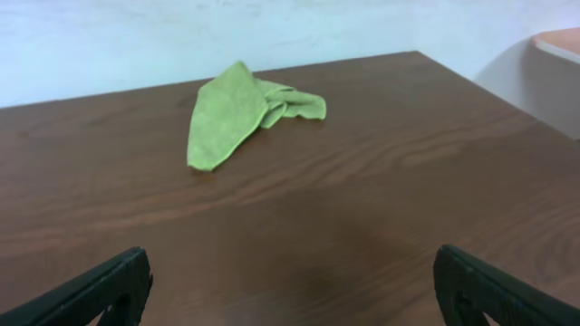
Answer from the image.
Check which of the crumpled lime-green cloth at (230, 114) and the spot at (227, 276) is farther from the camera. the crumpled lime-green cloth at (230, 114)
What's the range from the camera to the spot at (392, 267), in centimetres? 27.9 centimetres
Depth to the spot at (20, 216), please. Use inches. 12.9 inches
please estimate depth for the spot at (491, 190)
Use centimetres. 35.3 centimetres
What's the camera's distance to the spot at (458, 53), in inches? 28.6 inches
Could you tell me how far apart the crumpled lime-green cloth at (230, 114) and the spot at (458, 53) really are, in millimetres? 615 millimetres
